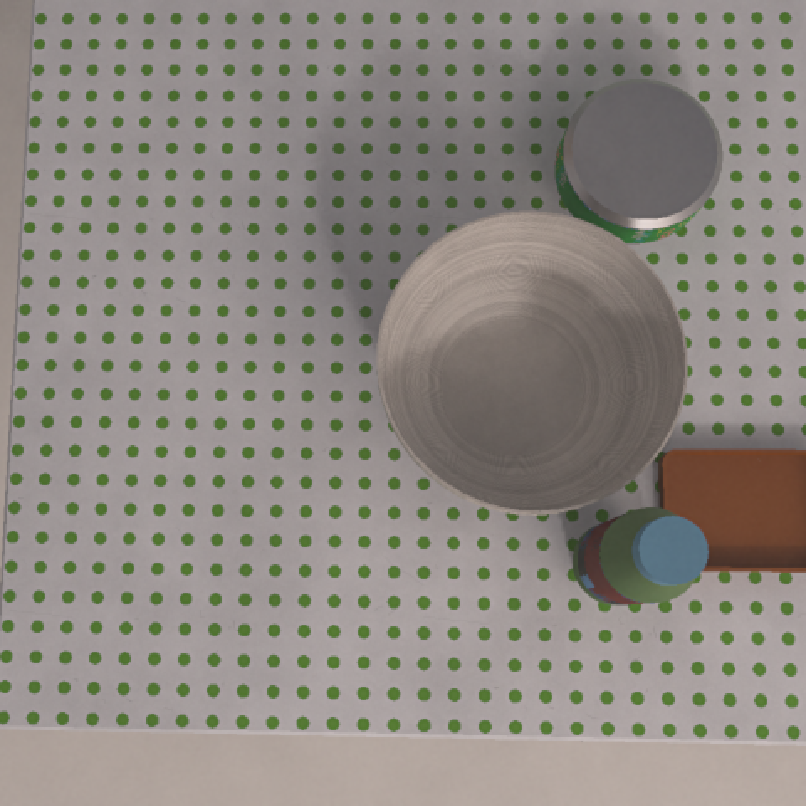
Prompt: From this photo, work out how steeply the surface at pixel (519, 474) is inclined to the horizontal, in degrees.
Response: 44°

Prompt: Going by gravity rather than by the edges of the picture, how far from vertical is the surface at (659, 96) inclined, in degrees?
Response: 90°

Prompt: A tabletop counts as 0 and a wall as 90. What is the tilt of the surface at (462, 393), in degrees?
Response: 0°

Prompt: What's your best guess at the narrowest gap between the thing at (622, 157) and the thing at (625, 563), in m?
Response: 0.153 m

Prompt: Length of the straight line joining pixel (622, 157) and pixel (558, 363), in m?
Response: 0.115 m

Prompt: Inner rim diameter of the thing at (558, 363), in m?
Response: 0.148 m

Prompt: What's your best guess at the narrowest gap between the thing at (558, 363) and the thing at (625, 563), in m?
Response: 0.011 m

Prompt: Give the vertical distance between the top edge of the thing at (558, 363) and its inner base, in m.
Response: 0.071 m

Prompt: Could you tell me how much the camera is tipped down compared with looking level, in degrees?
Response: 80°

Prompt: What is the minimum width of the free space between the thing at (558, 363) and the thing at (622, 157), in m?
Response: 0.032 m

